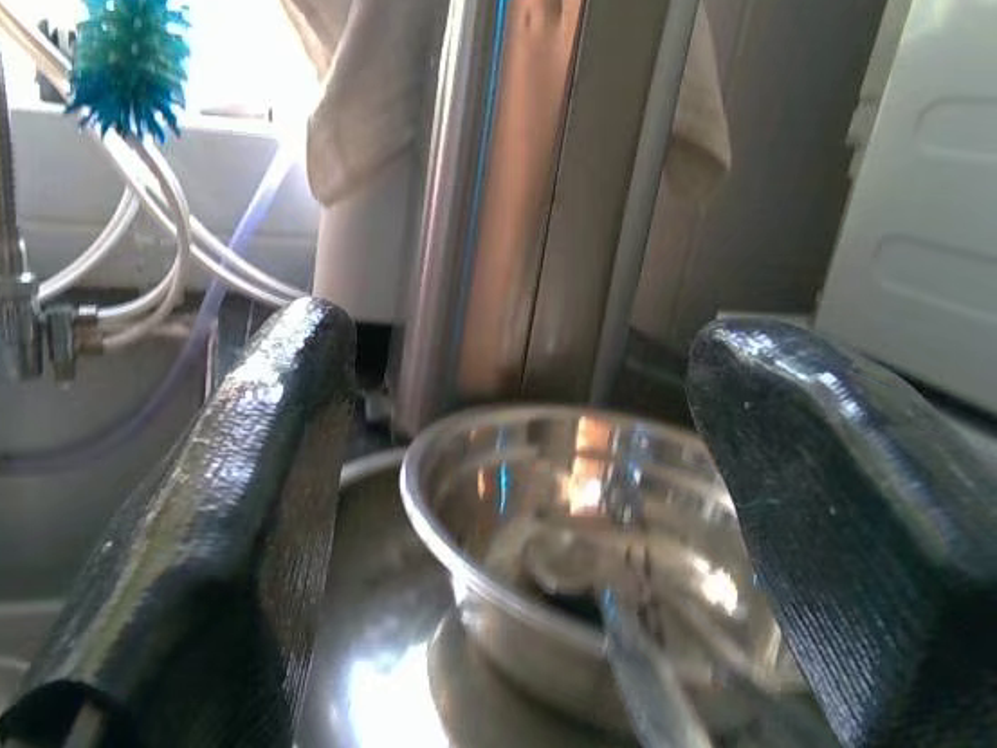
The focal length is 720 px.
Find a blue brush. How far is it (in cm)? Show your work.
Location: (128, 72)
Edges: (85, 3), (185, 15)
Size in pixels = sqrt((185 - 85)^2 + (15 - 3)^2) = 101 px
Actual size: about 4.8 cm
Distance = focal length * actual size / size in pixels = 720 * 4.8 / 101 = 34.2 cm
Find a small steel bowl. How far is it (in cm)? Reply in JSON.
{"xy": [489, 476], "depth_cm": 26.4}
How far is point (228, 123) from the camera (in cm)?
52.3
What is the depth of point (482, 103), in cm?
31.2
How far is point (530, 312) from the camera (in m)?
0.337
